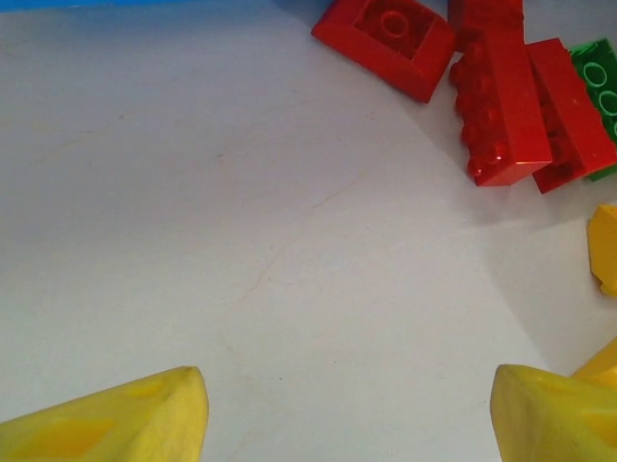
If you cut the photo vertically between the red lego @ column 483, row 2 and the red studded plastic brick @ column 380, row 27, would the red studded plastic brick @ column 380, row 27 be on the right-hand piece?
no
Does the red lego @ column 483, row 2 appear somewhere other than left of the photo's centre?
yes
